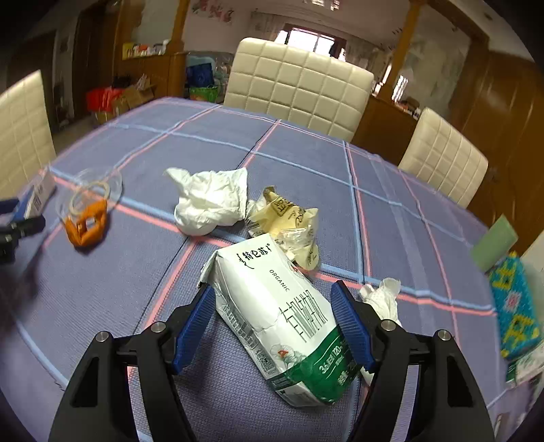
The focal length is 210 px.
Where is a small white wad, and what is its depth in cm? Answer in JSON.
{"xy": [383, 296], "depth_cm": 13.6}
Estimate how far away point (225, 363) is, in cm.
10.9
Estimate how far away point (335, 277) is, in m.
0.174
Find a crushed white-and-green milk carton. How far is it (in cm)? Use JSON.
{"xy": [279, 316], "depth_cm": 9.5}
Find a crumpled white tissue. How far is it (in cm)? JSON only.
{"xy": [211, 201], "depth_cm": 15.6}
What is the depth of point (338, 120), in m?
0.500
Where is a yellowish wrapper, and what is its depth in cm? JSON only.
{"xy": [289, 218], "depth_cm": 17.0}
